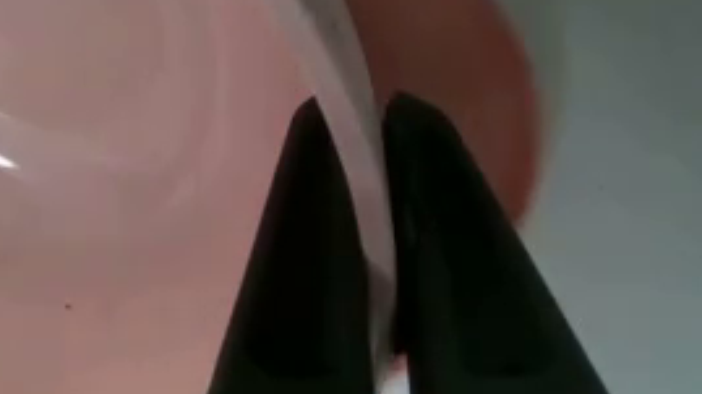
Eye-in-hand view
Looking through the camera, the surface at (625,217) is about 19.5 centimetres away.
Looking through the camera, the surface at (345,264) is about 8.9 centimetres away.
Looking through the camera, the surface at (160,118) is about 14.9 centimetres away.
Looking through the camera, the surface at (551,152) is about 20.9 centimetres away.
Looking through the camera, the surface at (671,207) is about 19.3 centimetres away.
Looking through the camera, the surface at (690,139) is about 20.0 centimetres away.
